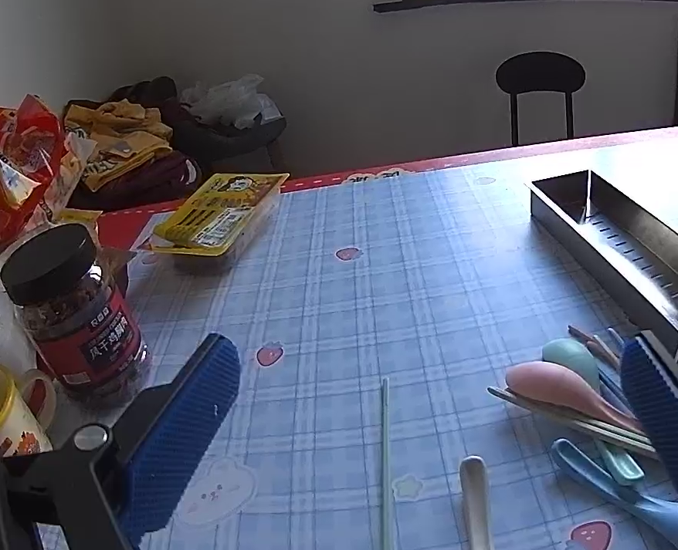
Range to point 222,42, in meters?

~1.235 m

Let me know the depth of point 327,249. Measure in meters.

~0.537 m

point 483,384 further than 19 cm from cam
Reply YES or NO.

YES

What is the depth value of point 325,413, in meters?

~0.351 m

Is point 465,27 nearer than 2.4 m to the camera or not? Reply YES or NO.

YES

